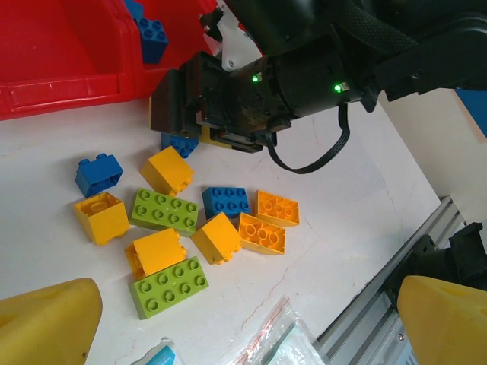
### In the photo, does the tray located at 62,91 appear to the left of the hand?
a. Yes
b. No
a.

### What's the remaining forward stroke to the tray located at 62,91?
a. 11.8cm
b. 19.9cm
b.

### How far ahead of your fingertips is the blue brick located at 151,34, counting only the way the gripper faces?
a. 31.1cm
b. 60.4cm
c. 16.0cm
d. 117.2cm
a.

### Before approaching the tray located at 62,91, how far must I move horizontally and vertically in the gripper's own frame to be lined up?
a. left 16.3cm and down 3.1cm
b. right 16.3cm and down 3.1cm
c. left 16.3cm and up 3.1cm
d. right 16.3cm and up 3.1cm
c.

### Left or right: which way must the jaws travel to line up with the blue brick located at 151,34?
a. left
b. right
a.

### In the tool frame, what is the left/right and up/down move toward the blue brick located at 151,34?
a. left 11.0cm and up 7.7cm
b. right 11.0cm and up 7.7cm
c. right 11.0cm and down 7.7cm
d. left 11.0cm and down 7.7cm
a.

